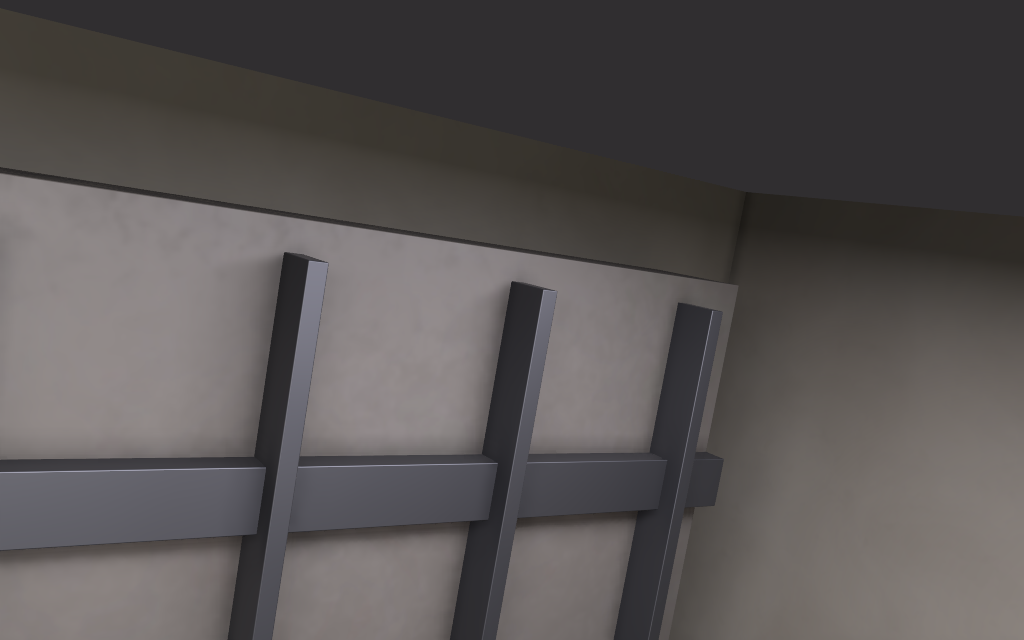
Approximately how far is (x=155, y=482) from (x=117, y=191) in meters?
0.379

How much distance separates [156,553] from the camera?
1261mm

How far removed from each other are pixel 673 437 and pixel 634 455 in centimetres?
8.2

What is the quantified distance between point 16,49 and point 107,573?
0.899m

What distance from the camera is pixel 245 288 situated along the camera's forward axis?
1.265 meters

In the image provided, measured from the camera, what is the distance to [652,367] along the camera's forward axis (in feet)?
5.742

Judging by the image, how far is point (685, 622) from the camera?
2.676 meters

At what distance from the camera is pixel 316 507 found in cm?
133.4

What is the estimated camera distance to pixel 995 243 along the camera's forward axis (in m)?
2.035

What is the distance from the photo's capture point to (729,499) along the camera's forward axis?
2.580 metres

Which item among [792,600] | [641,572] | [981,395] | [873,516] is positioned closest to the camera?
[641,572]

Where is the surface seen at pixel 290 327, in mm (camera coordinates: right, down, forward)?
(-304, 10, 1246)

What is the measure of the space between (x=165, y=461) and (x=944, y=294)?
1.744 m

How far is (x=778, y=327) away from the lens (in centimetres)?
249.1

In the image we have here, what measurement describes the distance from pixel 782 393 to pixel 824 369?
0.477 feet

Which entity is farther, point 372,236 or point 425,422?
point 425,422

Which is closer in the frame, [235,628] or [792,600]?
[235,628]

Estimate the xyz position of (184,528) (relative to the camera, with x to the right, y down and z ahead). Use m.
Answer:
(-0.441, 0.281, 1.226)

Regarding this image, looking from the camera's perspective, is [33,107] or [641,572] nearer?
[33,107]

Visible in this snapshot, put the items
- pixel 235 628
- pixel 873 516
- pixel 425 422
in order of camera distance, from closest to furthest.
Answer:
pixel 235 628 → pixel 425 422 → pixel 873 516

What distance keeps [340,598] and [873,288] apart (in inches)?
60.10

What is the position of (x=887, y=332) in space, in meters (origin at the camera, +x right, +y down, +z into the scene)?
(0.920, 0.031, 2.229)

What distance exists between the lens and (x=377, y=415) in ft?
4.665
